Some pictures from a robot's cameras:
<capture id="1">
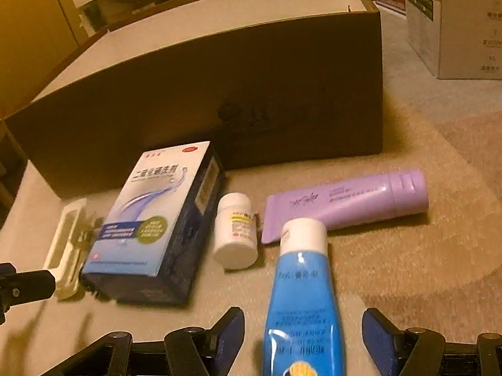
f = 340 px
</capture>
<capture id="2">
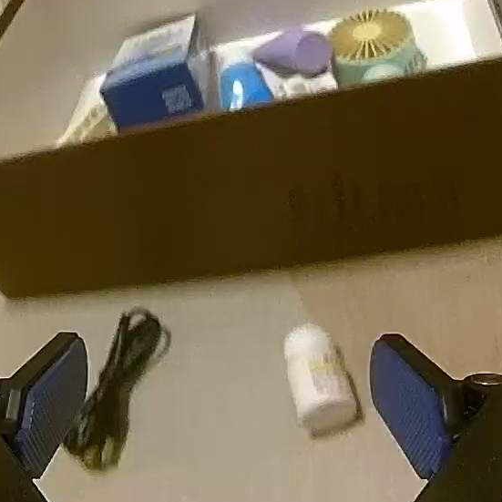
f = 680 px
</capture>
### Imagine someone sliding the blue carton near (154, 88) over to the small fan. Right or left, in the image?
Right.

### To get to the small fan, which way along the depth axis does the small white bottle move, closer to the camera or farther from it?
Farther.

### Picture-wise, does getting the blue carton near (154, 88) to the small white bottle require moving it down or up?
Down.

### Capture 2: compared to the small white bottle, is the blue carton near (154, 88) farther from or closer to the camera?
Farther.

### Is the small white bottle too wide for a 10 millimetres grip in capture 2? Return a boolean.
True

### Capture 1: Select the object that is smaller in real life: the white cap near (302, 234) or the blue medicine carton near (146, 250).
The white cap.

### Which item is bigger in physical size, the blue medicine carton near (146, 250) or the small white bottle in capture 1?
The blue medicine carton.

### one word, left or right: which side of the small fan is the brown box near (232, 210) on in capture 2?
Left.

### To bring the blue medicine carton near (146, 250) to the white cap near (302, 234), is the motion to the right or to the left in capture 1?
Right.

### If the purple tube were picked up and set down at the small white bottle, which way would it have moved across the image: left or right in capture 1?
Left.

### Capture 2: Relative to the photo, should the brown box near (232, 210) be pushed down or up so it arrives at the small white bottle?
Down.

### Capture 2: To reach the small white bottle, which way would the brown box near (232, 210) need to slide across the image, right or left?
Right.

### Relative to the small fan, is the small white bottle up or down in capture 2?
Down.

